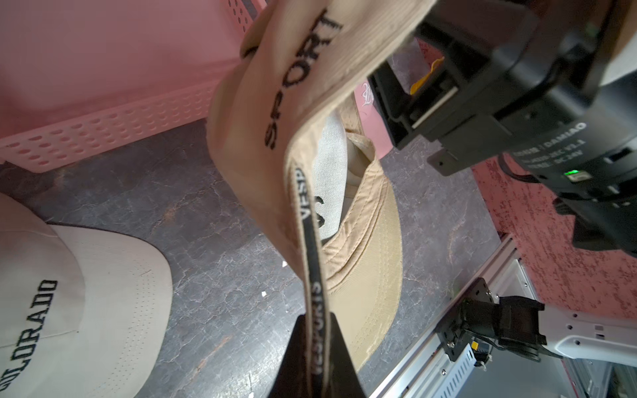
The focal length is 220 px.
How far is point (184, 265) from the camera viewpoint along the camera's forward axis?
0.29 meters

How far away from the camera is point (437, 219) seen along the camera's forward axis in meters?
0.53

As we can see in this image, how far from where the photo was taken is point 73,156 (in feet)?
0.81

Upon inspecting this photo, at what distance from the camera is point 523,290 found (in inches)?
24.69

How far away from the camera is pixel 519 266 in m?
0.64

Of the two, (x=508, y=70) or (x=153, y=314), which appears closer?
(x=508, y=70)

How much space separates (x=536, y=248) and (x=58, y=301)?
943mm

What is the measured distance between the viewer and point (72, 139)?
0.22 m

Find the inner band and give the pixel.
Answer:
(309, 241)

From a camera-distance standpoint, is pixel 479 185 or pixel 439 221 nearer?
pixel 439 221

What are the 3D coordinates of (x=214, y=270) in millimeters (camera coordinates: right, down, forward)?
(-137, 92, 301)

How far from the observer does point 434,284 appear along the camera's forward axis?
1.578 ft

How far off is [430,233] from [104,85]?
2.015 feet

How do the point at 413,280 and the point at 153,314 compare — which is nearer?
the point at 153,314

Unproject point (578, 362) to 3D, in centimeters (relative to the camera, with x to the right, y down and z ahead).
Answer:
(76.8, 45.2, 65.5)

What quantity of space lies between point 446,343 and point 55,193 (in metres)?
0.65

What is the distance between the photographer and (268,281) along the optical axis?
1.079 ft
